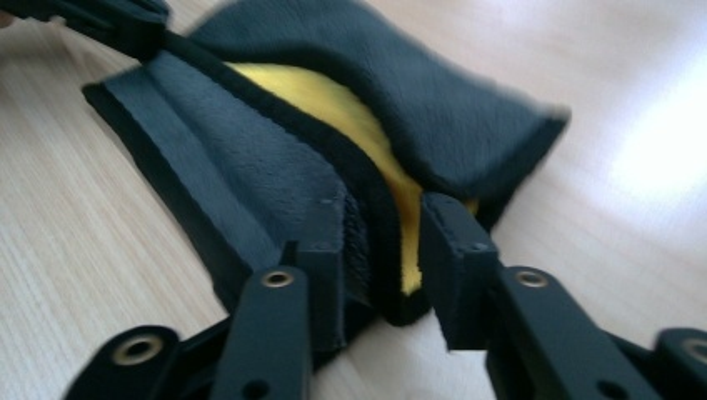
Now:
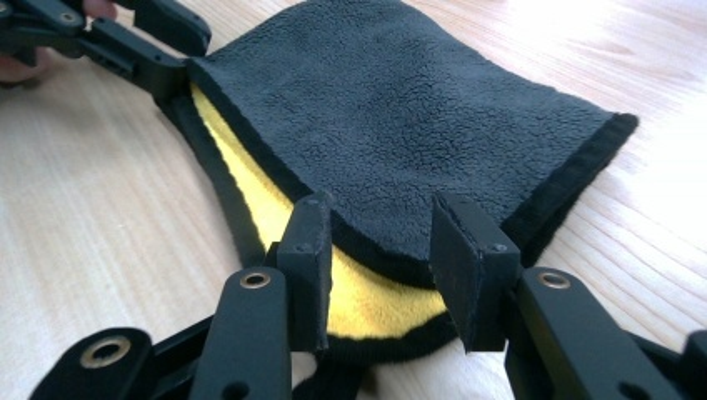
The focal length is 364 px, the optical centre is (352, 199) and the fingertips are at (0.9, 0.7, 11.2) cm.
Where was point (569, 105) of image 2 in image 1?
[505, 99]
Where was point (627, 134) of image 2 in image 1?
[561, 128]
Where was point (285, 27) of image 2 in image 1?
[225, 20]
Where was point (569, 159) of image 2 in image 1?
[505, 153]
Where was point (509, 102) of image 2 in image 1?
[448, 95]
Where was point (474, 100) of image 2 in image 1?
[413, 95]
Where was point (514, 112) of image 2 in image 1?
[452, 106]
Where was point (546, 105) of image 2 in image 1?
[483, 98]
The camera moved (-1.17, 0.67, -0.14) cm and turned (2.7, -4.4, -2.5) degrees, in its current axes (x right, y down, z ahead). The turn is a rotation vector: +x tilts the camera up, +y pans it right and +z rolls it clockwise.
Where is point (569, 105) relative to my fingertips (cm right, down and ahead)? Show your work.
In image 1: (505, 99)
Lens distortion: small
Without the rotation = (505, 99) rotated by (-2.7, 4.4, 2.5) degrees = (541, 121)
Parallax in x = 541 - 569 = -28 px
Pixels from centre = 541 - 352 = 189 px
Depth = (focal length * move right - pixels from centre * move ahead) / parallax = (364 * (-1.17) - 189 * (-0.14)) / (-28) = (-425.88 - (-26.46)) / (-28) = -399.42 / (-28) = 14.3 cm
Right of the camera = (x - centre x) * depth / focal length = (569 - 352) * 14.3 / 364 = 8.5 cm
Down from the camera = (y - centre y) * depth / focal length = (105 - 199) * 14.3 / 364 = -3.7 cm
From the fingertips = (right, down, depth) - fingertips = (8.5, -3.7, 14.3) - (0.9, 0.7, 11.2) = (7.6, -4.4, 3.1) cm
Is that point where the fingertips would close? no
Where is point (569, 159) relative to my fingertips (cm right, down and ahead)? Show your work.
In image 1: (505, 153)
Lens distortion: small
Without the rotation = (505, 153) rotated by (-2.7, 4.4, 2.5) degrees = (540, 177)
Parallax in x = 540 - 569 = -29 px
Pixels from centre = 540 - 352 = 188 px
Depth = (focal length * move right - pixels from centre * move ahead) / parallax = (364 * (-1.17) - 188 * (-0.14)) / (-29) = (-425.88 - (-26.32)) / (-29) = -399.56 / (-29) = 13.8 cm
Right of the camera = (x - centre x) * depth / focal length = (569 - 352) * 13.8 / 364 = 8.2 cm
Down from the camera = (y - centre y) * depth / focal length = (159 - 199) * 13.8 / 364 = -1.5 cm
From the fingertips = (right, down, depth) - fingertips = (8.2, -1.5, 13.8) - (0.9, 0.7, 11.2) = (7.3, -2.2, 2.6) cm
Is that point where the fingertips would close? no
